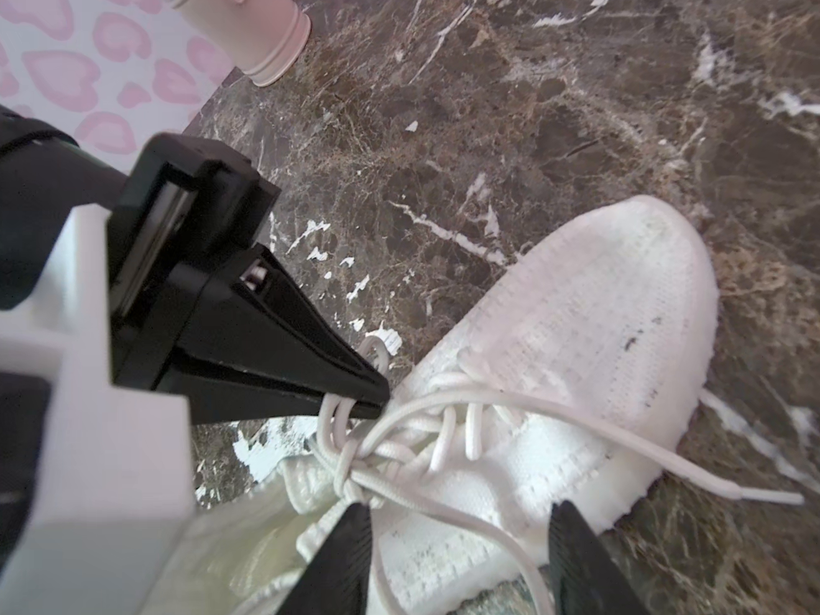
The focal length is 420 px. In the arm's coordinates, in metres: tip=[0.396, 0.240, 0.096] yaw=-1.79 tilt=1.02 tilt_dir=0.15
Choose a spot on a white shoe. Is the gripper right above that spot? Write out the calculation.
White shoe: pixel (541, 411)
Spot straight below the gripper: (567, 517)
Gap right in the picture: about 0.008 m (measured parallel to the ground, though from here the point appears left of the landing spot)
Gap up in the picture: about 0.030 m
Picture right, in the arm's axes = (cos(yaw), sin(yaw)) = (cos(-1.79), sin(-1.79)) = (-0.217, -0.976)
Picture up, in the arm's axes = (-sin(yaw), cos(yaw)) = (0.976, -0.217)
Move = gap right * picture right + gap up * picture up = 0.008 * (-0.217, -0.976) + 0.030 * (0.976, -0.217) = (0.028, -0.014) m
Target = tip + move = (0.396, 0.240) + (0.028, -0.014) = (0.424, 0.226) m
Length of the move = sqrt(0.028^2 + (-0.014)^2) = 0.031 m
Lined up (within 0.02 m)? 0.031 >= 0.02, so no
